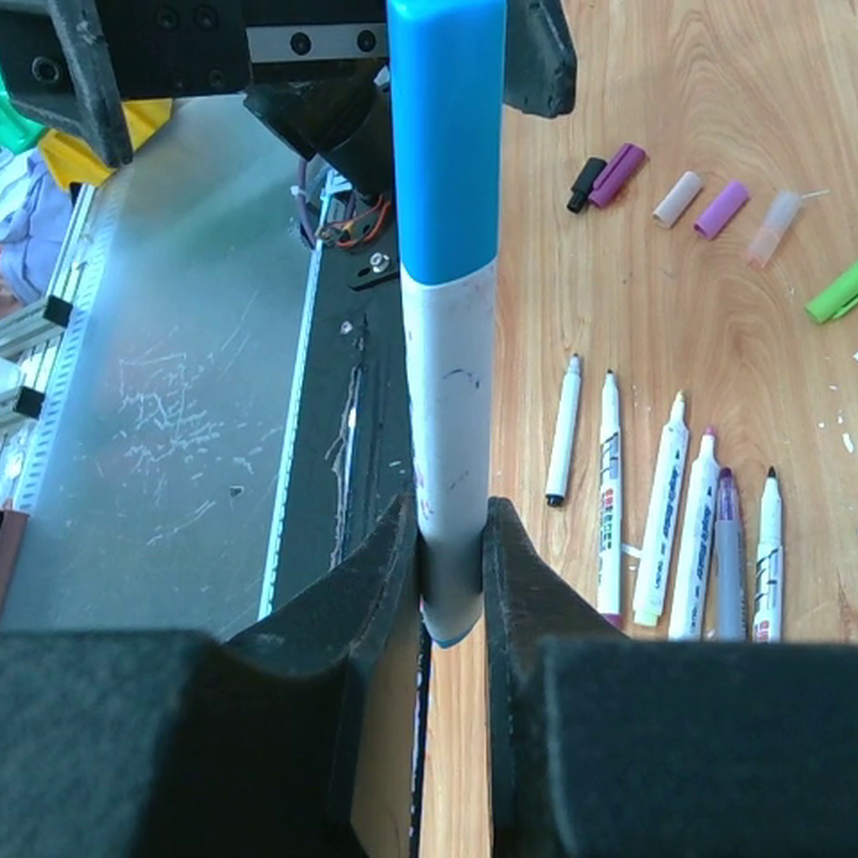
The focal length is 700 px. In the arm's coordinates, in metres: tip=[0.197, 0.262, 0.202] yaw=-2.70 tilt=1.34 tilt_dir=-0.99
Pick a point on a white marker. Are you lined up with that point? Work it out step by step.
White marker: pixel (653, 580)
Spot straight below the gripper: (690, 632)
Error right in the image ≈ -0.012 m
Error up in the image ≈ 0.022 m
Image right, in the arm's axes = (cos(yaw), sin(yaw)) = (cos(-2.70), sin(-2.70)) = (-0.904, -0.427)
Image up, in the arm's axes = (-sin(yaw), cos(yaw)) = (0.427, -0.904)
Move = error right × image right + error up × image up = -0.012 × (-0.904, -0.427) + 0.022 × (0.427, -0.904) = (0.020, -0.015) m
New position = tip + move = (0.197, 0.262) + (0.020, -0.015) = (0.217, 0.247) m
Length of the move = √(0.020² + (-0.015)²) = 0.025 m
Lined up (within 0.02 m)? 0.025 ≥ 0.02, so no
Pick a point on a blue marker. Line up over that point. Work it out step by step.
Blue marker: pixel (445, 43)
Spot straight below the gripper: (690, 632)
Error right in the image ≈ 0.052 m (measured in the arm's xy plane; from this camera angle, the point appears left of the landing spot)
Error up in the image ≈ 0.015 m
Image right, in the arm's axes = (cos(yaw), sin(yaw)) = (cos(-2.70), sin(-2.70)) = (-0.904, -0.427)
Image up, in the arm's axes = (-sin(yaw), cos(yaw)) = (0.427, -0.904)
Move = error right × image right + error up × image up = 0.052 × (-0.904, -0.427) + 0.015 × (0.427, -0.904) = (-0.041, -0.036) m
New position = tip + move = (0.197, 0.262) + (-0.041, -0.036) = (0.156, 0.226) m
Length of the move = √((-0.041)² + (-0.036)²) = 0.055 m
Lined up before moving (within 0.02 m)? 0.055 ≥ 0.02, so no
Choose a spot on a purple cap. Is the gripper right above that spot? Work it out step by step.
Purple cap: pixel (724, 206)
Spot straight below the gripper: (690, 632)
Error right in the image ≈ 0.045 m
Error up in the image ≈ 0.209 m
Image right, in the arm's axes = (cos(yaw), sin(yaw)) = (cos(-2.70), sin(-2.70)) = (-0.904, -0.427)
Image up, in the arm's axes = (-sin(yaw), cos(yaw)) = (0.427, -0.904)
Move = error right × image right + error up × image up = 0.045 × (-0.904, -0.427) + 0.209 × (0.427, -0.904) = (0.049, -0.208) m
New position = tip + move = (0.197, 0.262) + (0.049, -0.208) = (0.246, 0.054) m
Length of the move = √(0.049² + (-0.208)²) = 0.214 m
Lined up (within 0.02 m)? 0.214 ≥ 0.02, so no
